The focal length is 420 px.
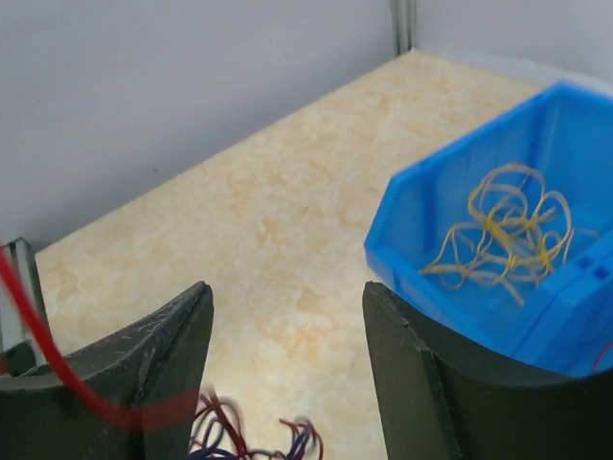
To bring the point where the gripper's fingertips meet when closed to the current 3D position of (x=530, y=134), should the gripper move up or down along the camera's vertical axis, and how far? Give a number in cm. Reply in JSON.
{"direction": "up", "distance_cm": 11.2}

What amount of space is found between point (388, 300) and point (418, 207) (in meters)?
0.259

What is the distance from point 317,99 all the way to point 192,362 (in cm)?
69.5

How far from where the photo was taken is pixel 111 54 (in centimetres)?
53.5

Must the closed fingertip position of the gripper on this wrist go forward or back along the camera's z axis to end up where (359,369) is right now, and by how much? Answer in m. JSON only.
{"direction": "forward", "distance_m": 0.201}

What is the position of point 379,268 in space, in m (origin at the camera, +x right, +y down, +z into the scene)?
(0.065, 0.035, 0.370)

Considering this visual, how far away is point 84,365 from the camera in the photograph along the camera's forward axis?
0.074 metres

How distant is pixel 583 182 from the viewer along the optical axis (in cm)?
39.7

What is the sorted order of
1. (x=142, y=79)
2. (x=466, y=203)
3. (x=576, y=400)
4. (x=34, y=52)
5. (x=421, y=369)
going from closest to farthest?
1. (x=576, y=400)
2. (x=421, y=369)
3. (x=466, y=203)
4. (x=34, y=52)
5. (x=142, y=79)

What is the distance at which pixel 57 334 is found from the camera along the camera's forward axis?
0.445 m

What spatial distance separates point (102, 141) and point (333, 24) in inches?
16.41

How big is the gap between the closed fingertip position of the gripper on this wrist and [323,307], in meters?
0.260

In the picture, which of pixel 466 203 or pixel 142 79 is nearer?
pixel 466 203

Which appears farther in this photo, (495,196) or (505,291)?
(495,196)

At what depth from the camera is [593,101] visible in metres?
0.362

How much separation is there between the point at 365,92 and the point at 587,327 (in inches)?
19.99

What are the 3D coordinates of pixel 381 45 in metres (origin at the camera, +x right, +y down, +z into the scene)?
(0.140, -0.344, 0.774)

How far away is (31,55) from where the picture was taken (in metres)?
0.487

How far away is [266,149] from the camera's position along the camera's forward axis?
2.029 feet

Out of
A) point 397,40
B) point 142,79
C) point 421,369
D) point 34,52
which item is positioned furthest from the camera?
point 397,40

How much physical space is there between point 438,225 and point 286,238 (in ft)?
0.557

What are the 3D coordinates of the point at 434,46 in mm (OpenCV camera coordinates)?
(229, -328, 742)

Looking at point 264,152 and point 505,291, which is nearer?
point 505,291

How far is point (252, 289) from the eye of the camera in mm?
436

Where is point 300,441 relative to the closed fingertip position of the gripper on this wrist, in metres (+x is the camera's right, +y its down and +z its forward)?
(0.001, 0.144, 0.173)

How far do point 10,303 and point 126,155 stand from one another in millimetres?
249

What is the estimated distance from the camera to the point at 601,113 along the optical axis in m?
0.359
